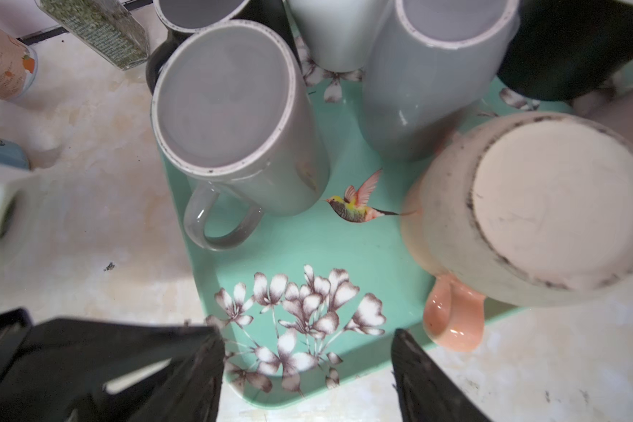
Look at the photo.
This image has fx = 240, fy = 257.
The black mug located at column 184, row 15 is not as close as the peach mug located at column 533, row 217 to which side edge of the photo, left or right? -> Right.
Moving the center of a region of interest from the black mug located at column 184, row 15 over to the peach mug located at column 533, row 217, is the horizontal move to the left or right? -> Right.
